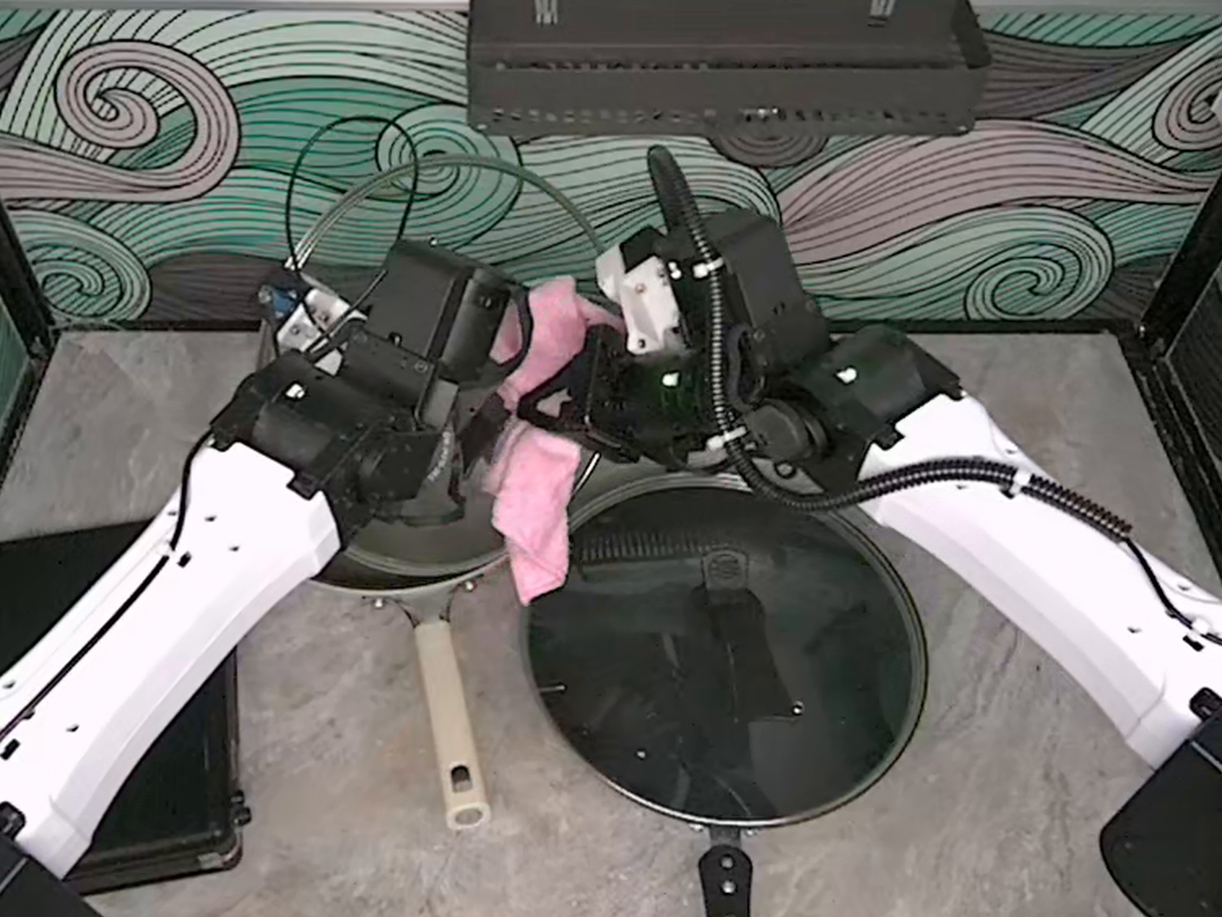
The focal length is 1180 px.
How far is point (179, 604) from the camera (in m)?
0.48
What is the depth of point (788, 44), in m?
0.97
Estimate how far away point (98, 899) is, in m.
0.86
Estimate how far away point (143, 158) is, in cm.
113.3
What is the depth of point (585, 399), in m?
0.69
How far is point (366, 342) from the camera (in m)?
0.59
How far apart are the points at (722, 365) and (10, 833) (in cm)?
38.1
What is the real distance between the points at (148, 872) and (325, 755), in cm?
15.3
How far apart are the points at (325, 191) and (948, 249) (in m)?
0.63
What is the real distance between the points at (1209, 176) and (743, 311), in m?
0.77
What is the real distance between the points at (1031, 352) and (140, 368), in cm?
91.6
